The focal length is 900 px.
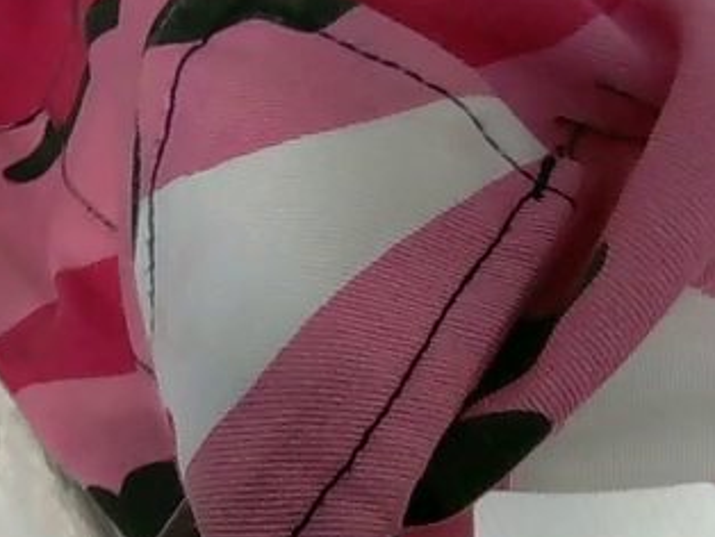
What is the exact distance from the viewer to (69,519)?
326 millimetres

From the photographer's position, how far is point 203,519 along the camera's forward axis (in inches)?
3.85

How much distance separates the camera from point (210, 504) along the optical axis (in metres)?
0.098

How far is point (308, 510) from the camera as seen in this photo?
96 mm

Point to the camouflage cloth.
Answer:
[447, 103]
